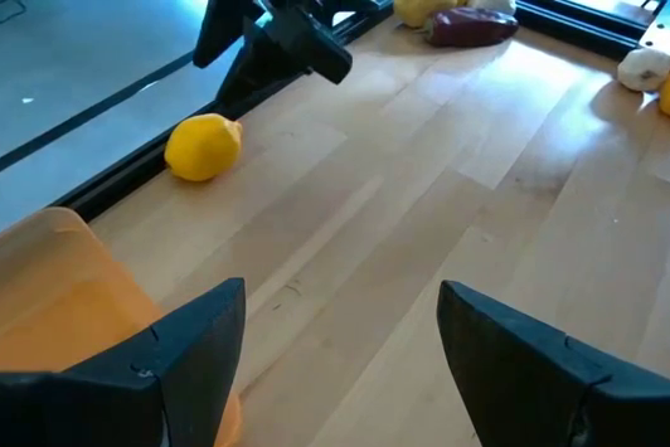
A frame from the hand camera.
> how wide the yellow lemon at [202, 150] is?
2.5 inches.
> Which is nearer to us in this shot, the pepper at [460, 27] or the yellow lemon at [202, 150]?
The yellow lemon.
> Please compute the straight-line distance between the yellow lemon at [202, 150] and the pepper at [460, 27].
14.2 inches.
